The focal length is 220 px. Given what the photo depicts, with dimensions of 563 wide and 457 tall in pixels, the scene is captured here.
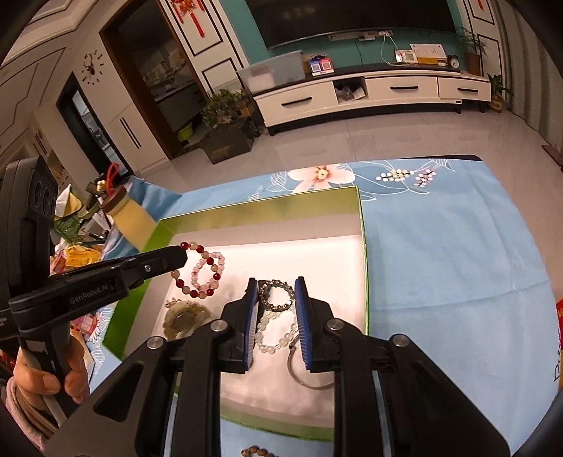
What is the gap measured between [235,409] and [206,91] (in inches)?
86.62

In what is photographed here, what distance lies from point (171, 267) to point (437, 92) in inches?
74.25

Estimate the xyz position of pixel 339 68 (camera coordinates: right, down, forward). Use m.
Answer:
(0.485, -1.274, 1.324)

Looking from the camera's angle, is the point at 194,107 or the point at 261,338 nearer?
the point at 261,338

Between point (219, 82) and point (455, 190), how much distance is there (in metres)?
2.016

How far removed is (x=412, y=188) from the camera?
25.9cm

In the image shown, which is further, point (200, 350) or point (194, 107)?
point (194, 107)

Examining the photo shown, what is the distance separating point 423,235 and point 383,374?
0.659 feet

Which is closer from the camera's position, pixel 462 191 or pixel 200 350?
pixel 200 350

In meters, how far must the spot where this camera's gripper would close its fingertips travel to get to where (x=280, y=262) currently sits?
0.127

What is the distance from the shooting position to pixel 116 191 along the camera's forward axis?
309 millimetres

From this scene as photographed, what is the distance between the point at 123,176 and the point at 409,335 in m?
4.087

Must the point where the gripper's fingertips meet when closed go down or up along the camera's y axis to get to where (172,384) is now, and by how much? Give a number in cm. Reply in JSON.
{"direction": "down", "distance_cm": 2.1}

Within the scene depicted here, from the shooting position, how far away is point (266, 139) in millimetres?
1668

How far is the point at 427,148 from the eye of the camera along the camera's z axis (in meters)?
0.974

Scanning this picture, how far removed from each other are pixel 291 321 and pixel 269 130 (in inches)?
67.04

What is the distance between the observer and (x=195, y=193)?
449 mm

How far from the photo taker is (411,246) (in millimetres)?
207

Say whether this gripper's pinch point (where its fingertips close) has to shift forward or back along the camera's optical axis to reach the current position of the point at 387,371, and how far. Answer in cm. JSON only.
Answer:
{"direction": "back", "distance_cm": 7.0}

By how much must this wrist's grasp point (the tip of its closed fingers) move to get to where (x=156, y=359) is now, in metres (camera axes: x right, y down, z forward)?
(-0.043, 0.008, -0.074)

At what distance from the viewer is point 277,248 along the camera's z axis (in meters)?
0.270

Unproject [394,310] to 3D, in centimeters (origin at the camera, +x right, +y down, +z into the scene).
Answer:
(10.9, 7.6, 17.2)

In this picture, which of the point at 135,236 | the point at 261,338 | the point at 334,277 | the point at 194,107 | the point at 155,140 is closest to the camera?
the point at 261,338

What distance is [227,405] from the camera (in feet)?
0.510

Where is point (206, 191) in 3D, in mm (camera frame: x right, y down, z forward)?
(-151, -78, 435)

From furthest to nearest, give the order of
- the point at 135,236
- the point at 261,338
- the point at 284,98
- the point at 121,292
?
the point at 284,98, the point at 135,236, the point at 261,338, the point at 121,292

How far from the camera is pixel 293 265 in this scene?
0.808 ft
